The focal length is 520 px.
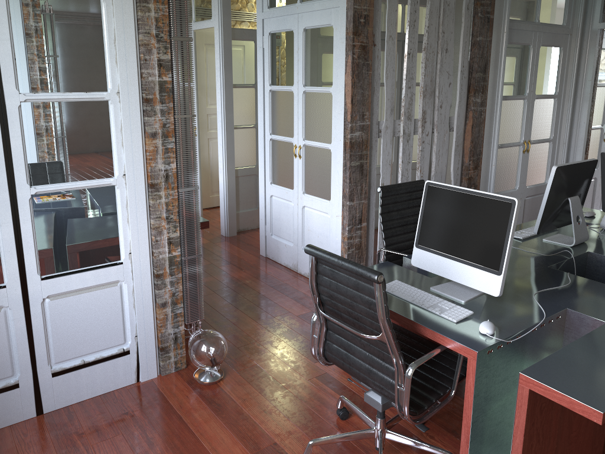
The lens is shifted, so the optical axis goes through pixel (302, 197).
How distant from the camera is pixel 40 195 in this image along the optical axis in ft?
8.20

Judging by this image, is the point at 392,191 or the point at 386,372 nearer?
the point at 386,372

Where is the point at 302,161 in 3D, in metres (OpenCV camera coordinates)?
(0.00, -0.30, 4.36)

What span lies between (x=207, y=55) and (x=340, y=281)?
506 centimetres

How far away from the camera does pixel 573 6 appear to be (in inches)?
188

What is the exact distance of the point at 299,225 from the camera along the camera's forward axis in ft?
14.8

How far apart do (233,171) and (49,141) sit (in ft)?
10.2

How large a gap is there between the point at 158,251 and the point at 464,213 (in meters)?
1.62

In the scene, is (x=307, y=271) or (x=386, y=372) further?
(x=307, y=271)

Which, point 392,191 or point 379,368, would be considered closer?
point 379,368

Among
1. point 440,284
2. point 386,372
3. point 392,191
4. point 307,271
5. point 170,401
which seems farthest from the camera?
point 307,271

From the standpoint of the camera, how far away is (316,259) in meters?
2.15

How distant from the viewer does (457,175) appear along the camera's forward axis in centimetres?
424

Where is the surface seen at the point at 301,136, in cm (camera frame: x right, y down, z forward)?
(-1, -50, 433)

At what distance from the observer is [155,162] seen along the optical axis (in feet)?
9.08

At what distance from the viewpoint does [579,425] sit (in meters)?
2.04

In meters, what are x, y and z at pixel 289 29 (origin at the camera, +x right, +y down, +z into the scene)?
(-0.11, -1.37, 4.27)

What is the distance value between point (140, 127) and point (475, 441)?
210 cm

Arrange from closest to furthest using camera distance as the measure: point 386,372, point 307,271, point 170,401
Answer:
point 386,372, point 170,401, point 307,271

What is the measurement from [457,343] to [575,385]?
41cm

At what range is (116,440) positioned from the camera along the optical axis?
2.50 meters

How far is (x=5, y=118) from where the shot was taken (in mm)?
2343

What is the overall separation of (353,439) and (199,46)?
522cm
